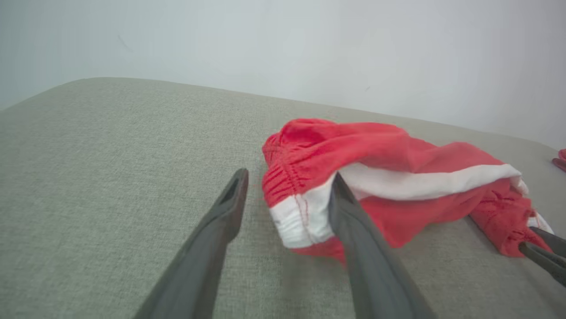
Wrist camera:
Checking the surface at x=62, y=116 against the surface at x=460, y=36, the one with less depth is the surface at x=62, y=116.
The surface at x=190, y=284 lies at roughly 0.062 m from the camera.
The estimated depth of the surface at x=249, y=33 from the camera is 0.460 m.
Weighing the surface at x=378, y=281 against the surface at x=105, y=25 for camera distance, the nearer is the surface at x=378, y=281.
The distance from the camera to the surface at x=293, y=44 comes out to 0.475 m.
